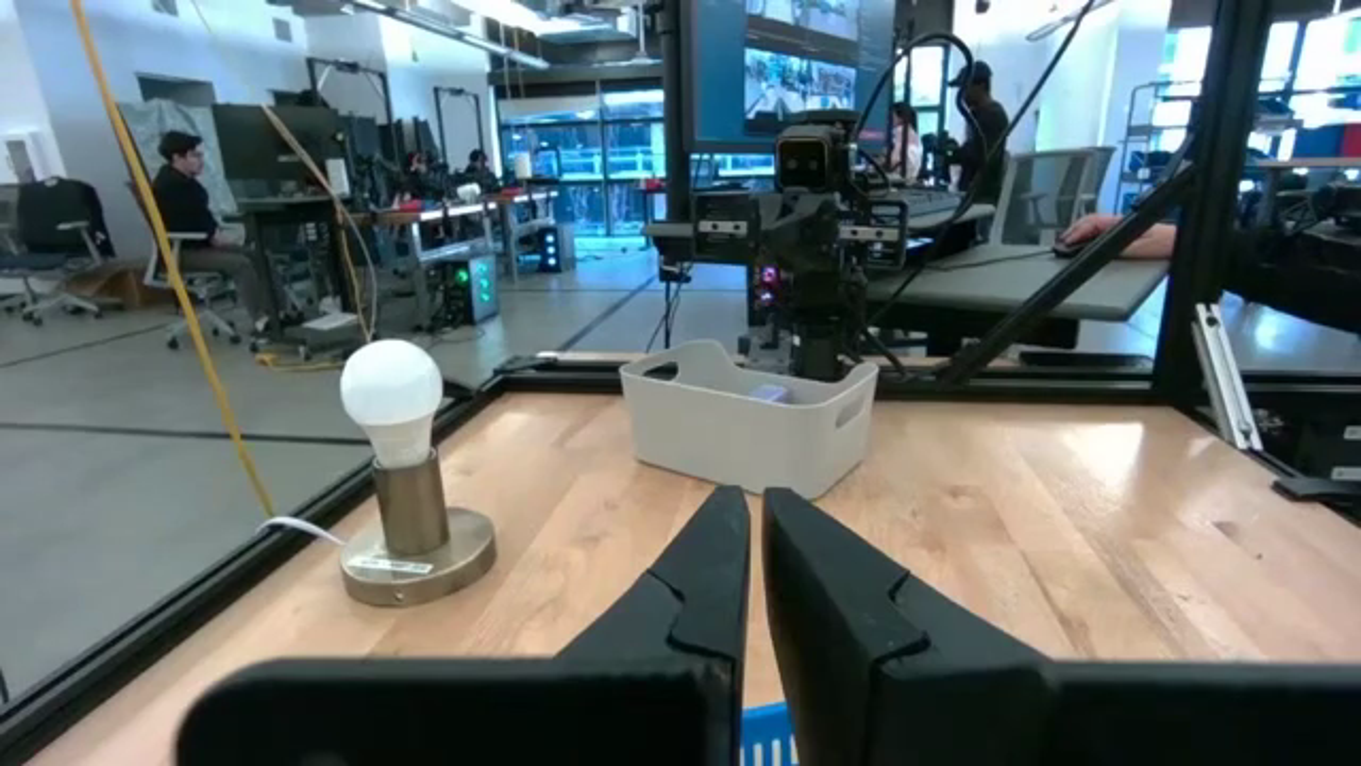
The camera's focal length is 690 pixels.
The true length of the white bulb @ (390, 379), not its pixel size, is 7.8 cm.
Depth comparison of the basket @ (726, 437) and the white bulb @ (390, 379): the farther is the basket.
The width of the white bulb @ (390, 379) is 5.2 cm.
